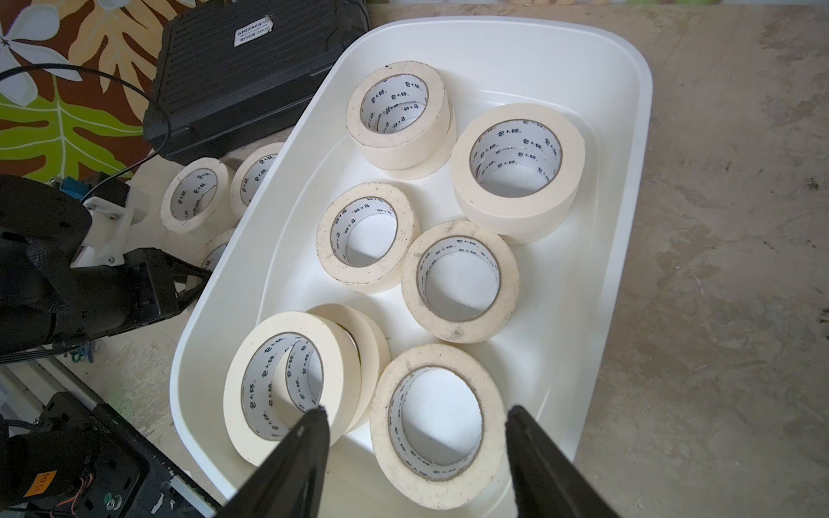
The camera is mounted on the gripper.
Operator: Should someone push the cream masking-tape roll at (x=295, y=333) leftward, as the camera sees it, to bring it within the gripper's reach?
Robot: no
Operator: Using only one horizontal arrow key, which one, left or right, walks a crosshair from the cream masking-tape roll at (x=295, y=333) onto the art tape roll at (x=522, y=143)?
Robot: right
Operator: Using the usual image convention with the origin at the top-left corner, which has a greater row index: the cream masking-tape roll at (x=295, y=333) or the art tape roll at (x=522, y=143)?
Robot: the cream masking-tape roll
